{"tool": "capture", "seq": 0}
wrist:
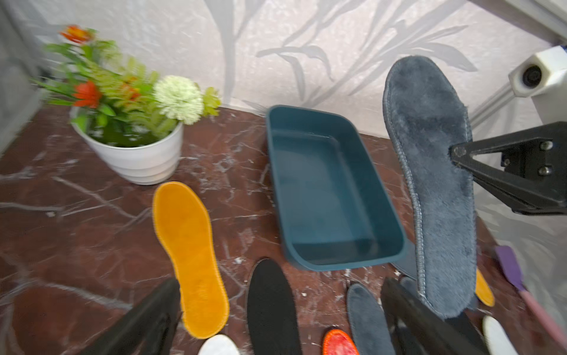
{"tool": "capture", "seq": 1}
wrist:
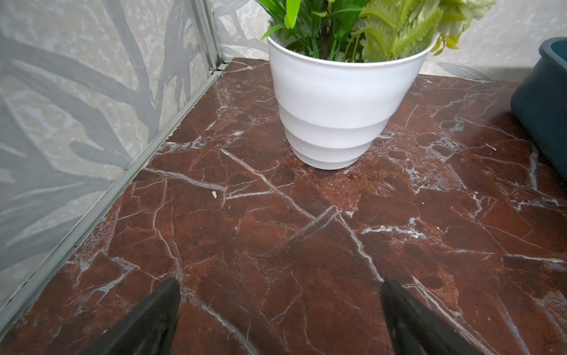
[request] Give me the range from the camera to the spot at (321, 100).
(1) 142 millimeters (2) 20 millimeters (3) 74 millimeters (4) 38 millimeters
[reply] (1)
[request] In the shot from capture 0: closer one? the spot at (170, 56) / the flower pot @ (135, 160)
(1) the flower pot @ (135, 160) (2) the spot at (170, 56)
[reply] (1)
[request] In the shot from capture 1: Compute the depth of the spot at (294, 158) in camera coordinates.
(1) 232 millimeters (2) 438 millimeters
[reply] (1)
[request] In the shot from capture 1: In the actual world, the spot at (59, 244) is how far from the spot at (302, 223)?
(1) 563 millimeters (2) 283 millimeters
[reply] (2)
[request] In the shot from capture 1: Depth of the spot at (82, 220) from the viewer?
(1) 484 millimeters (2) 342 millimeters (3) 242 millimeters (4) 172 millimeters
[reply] (3)
